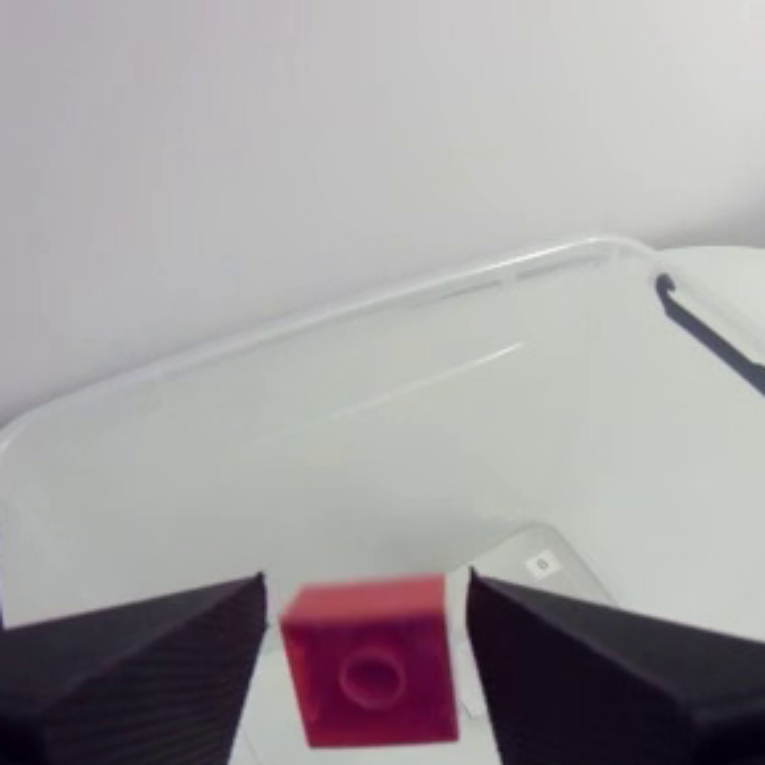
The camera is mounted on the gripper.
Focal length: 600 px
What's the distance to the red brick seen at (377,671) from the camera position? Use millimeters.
94 millimeters.
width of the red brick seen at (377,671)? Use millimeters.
Maybe 26 millimeters.
